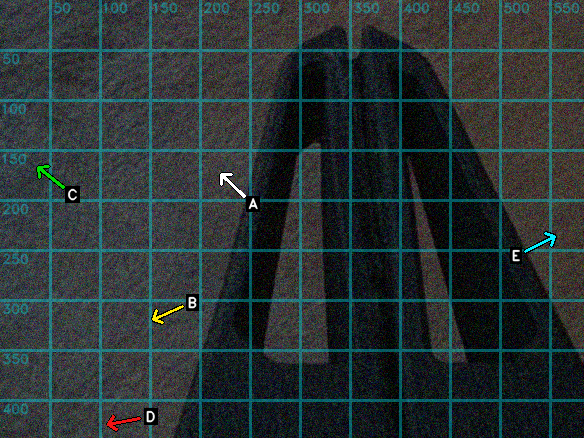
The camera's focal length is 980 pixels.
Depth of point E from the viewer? 71.1 centimeters
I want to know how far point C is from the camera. 69.3 centimeters
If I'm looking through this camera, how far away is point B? 68.8 centimeters
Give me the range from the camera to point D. 67.9 centimeters
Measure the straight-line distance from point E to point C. 37.1 centimeters
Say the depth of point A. 70.0 centimeters
